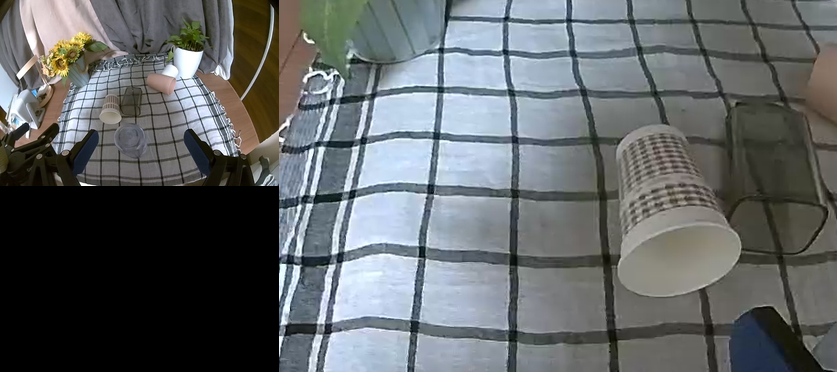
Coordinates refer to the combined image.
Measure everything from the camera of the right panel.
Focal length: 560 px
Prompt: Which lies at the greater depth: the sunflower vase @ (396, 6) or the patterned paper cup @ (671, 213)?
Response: the sunflower vase

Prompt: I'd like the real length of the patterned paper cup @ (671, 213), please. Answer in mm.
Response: 104 mm

